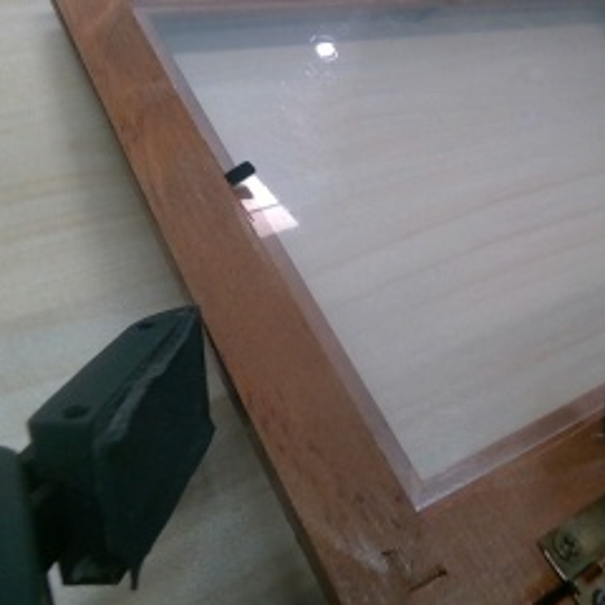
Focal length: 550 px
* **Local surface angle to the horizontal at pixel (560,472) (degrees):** 11 deg
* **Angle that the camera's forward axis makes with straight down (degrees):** 30 deg
